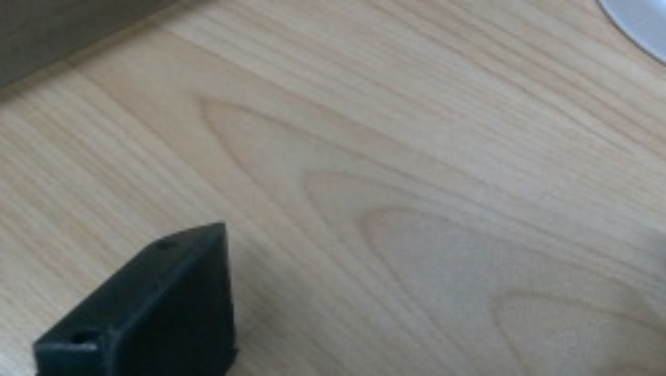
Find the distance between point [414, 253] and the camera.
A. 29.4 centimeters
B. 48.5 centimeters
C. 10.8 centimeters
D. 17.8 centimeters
C. 10.8 centimeters

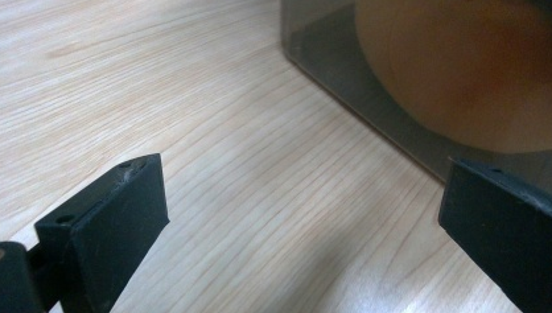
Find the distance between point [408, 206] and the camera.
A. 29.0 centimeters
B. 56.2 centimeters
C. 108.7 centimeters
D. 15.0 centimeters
D. 15.0 centimeters

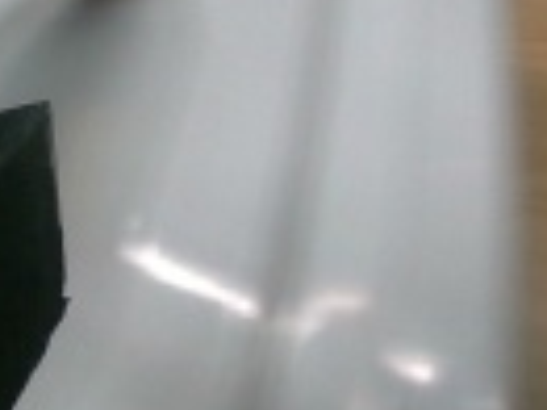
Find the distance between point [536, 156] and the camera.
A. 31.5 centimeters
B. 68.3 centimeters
A. 31.5 centimeters

